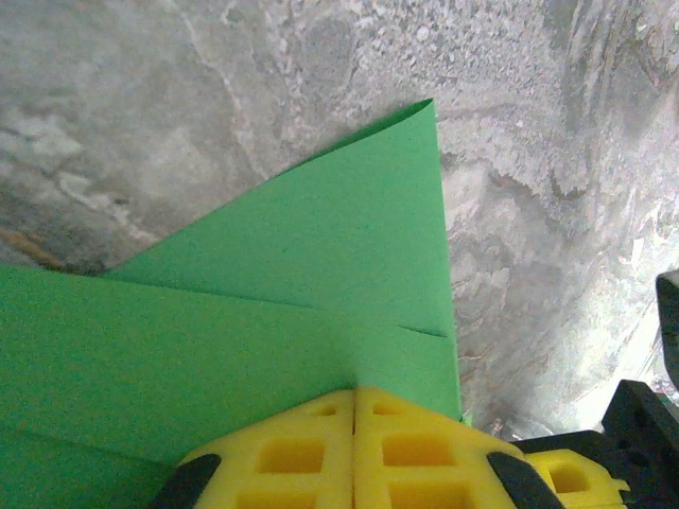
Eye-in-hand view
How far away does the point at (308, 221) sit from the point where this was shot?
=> Around 69 mm
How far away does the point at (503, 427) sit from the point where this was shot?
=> Around 178 mm
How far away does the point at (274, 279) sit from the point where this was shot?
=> Around 68 mm
